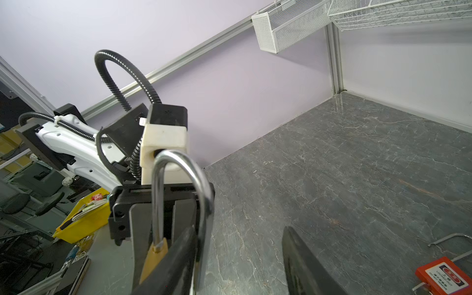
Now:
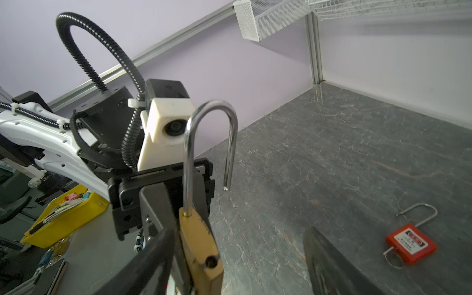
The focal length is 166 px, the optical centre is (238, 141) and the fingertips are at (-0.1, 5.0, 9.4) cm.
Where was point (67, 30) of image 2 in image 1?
[103, 63]
